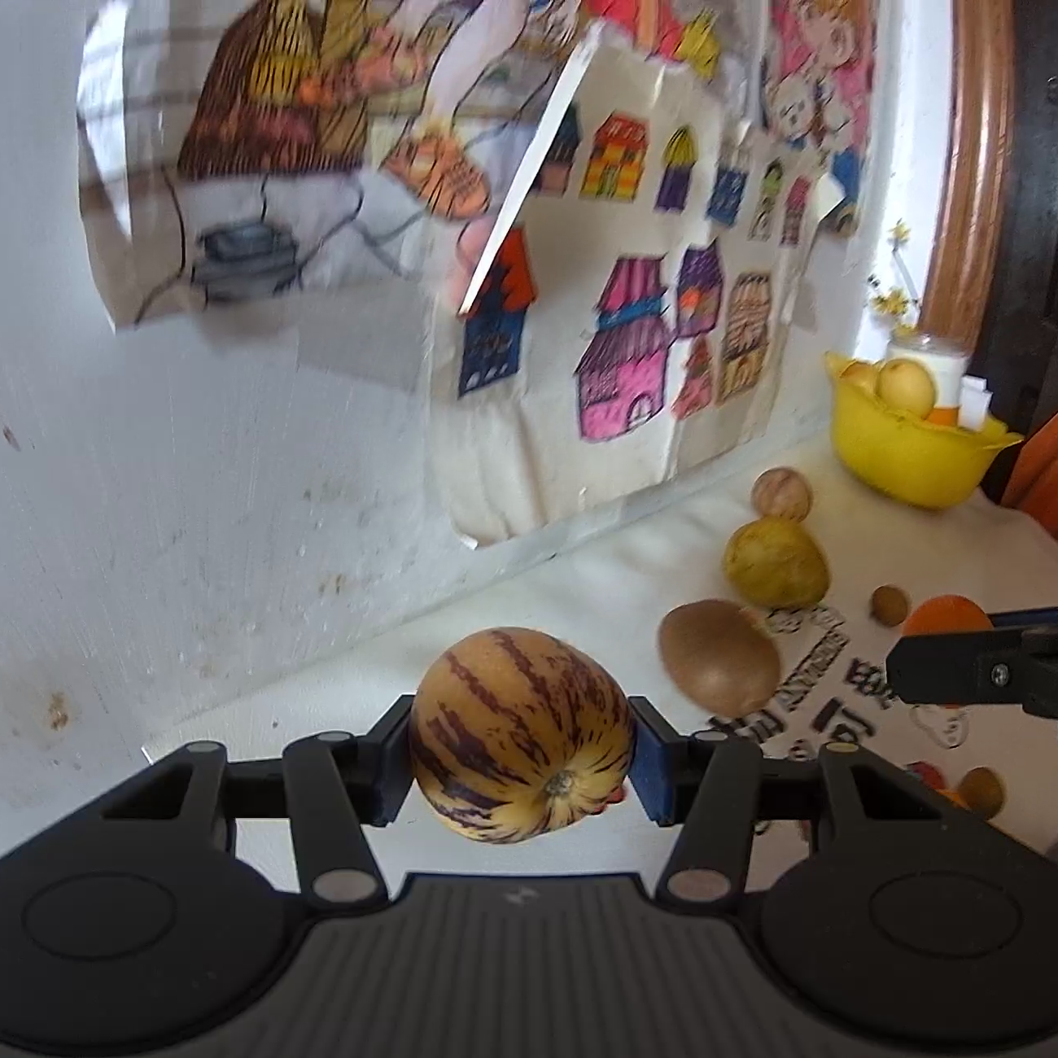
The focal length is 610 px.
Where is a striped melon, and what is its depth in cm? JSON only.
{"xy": [522, 729], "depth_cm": 11.3}
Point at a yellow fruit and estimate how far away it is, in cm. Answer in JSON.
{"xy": [776, 563], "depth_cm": 33.2}
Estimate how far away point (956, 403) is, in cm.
45.0
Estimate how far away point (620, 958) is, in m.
0.05
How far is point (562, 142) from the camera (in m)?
0.22
